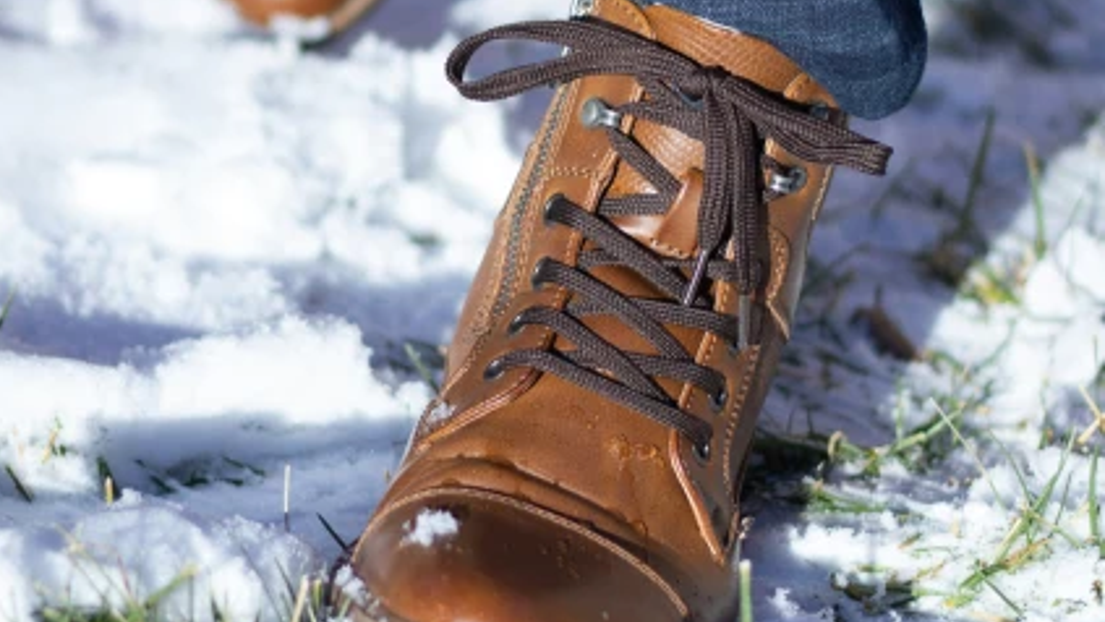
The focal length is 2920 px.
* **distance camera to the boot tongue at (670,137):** 84 centimeters
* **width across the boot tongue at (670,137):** 7 centimeters
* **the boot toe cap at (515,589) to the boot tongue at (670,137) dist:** 15 centimeters
